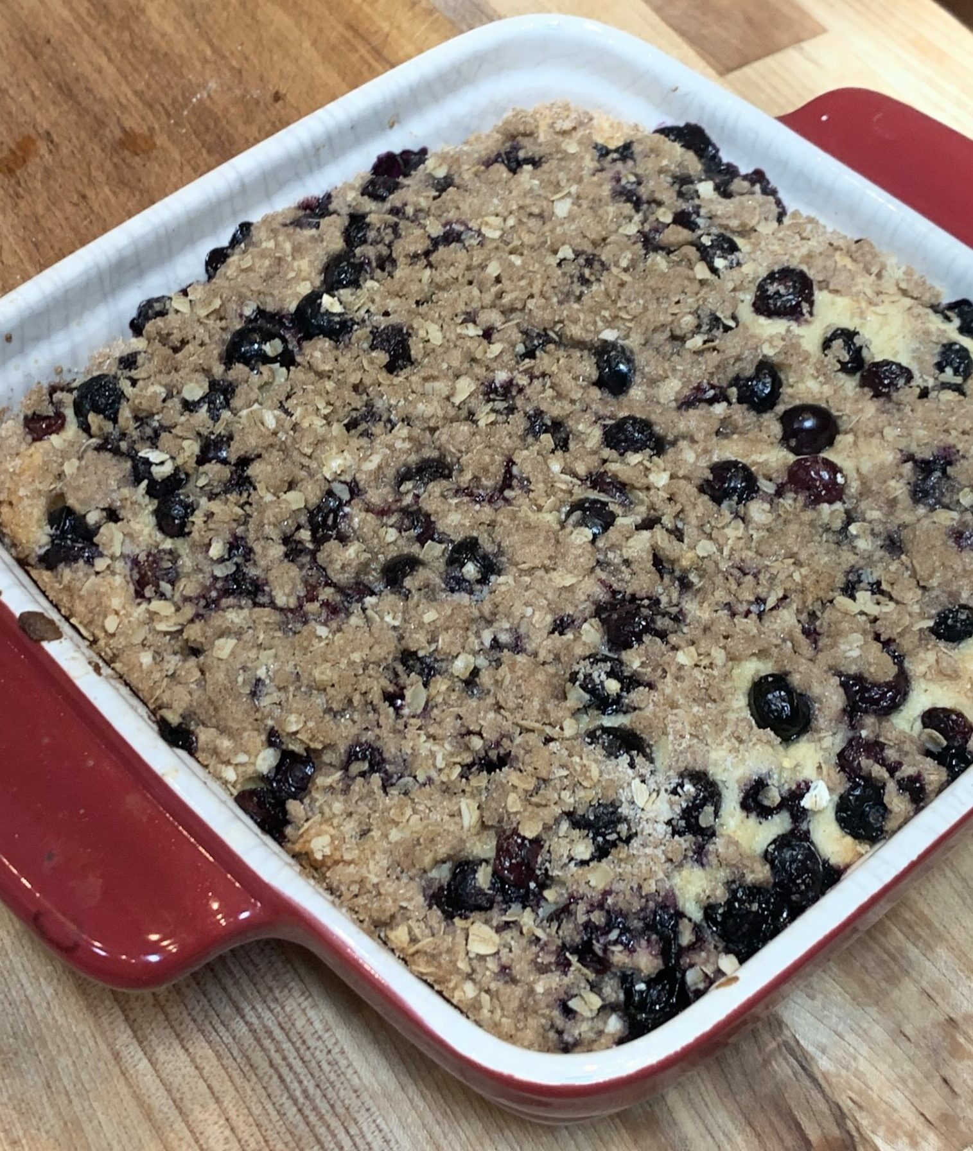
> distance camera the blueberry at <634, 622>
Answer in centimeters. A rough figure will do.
40cm
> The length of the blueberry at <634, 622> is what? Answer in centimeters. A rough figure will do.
2cm
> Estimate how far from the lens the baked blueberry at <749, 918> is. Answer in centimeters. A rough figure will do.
37cm
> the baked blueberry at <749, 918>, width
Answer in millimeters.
15mm
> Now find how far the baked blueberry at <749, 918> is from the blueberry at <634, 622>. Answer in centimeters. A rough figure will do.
7cm
